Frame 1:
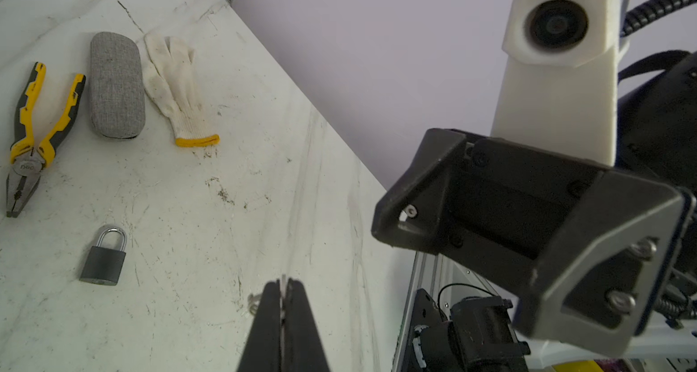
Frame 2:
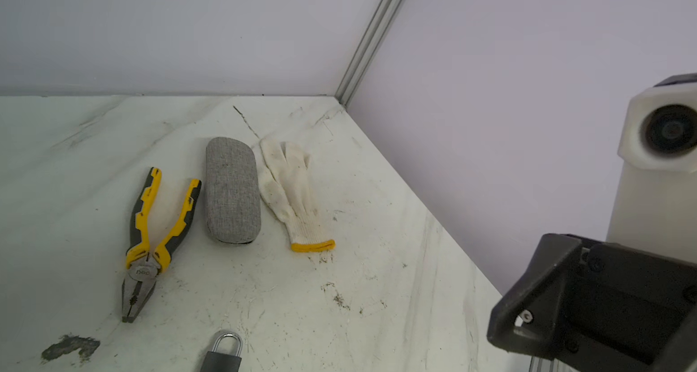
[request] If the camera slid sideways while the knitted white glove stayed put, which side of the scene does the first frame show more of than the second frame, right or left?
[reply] right
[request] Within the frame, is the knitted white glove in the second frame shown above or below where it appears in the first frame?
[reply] below
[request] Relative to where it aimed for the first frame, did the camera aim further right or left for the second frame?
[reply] left
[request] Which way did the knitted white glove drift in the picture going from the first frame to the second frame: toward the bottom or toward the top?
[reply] toward the bottom
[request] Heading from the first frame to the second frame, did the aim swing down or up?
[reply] up
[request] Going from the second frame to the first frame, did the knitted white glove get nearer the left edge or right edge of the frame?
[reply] left edge
